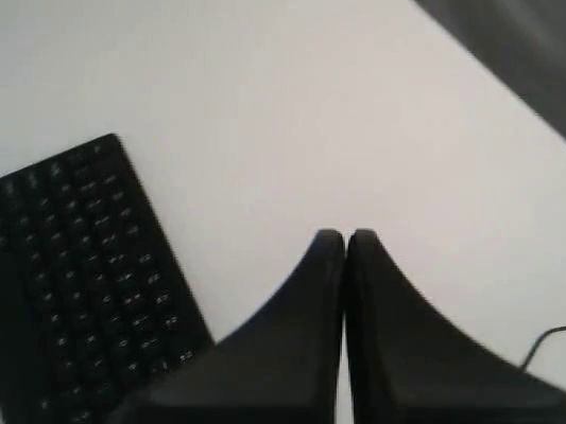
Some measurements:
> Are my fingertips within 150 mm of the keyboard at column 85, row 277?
nope
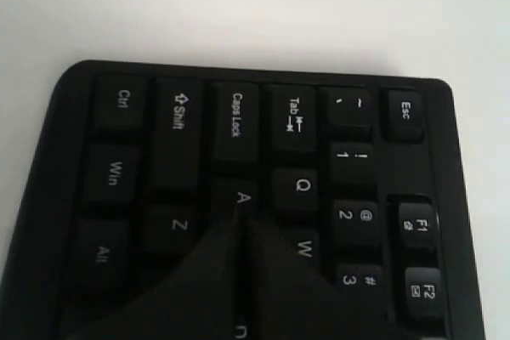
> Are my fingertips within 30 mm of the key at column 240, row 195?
yep
